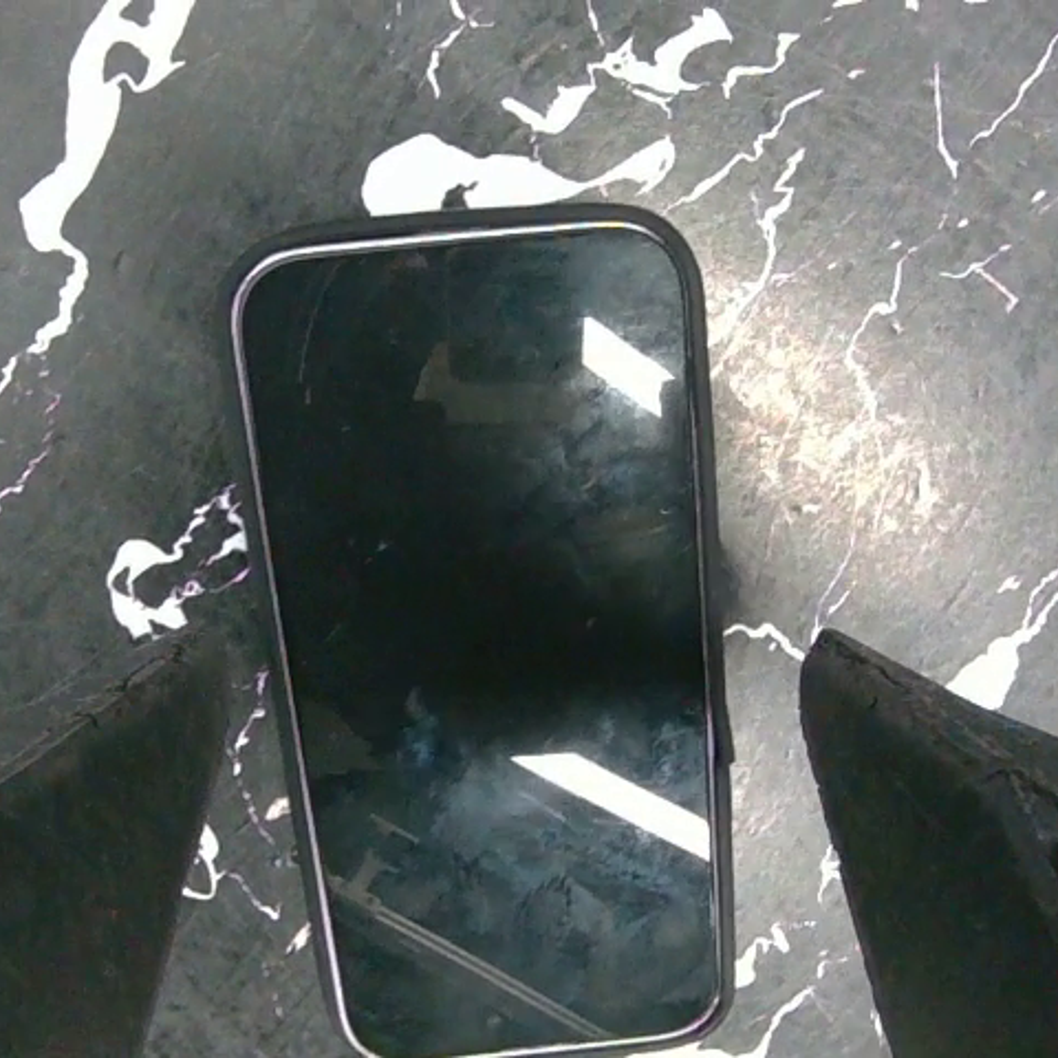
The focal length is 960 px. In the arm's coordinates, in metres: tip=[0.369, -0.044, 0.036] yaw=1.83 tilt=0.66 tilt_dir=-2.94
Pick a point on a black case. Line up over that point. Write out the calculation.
Black case: pixel (481, 640)
Going straight down, the gripper lands at: (511, 638)
Error right in the image ≈ -0.005 m
Error up in the image ≈ 0.000 m
Image right, in the arm's axes = (cos(yaw), sin(yaw)) = (cos(1.83), sin(1.83)) = (-0.256, 0.967)
Image up, in the arm's axes = (-sin(yaw), cos(yaw)) = (-0.967, -0.256)
Move = error right × image right + error up × image up = -0.005 × (-0.256, 0.967) + 0.000 × (-0.967, -0.256) = (0.001, -0.005) m
Target = tip + move = (0.369, -0.044) + (0.001, -0.005) = (0.370, -0.049) m
Length of the move = √(0.001² + (-0.005)²) = 0.005 m
Lined up to begin with (within 0.02 m)? 0.005 < 0.02, so yes
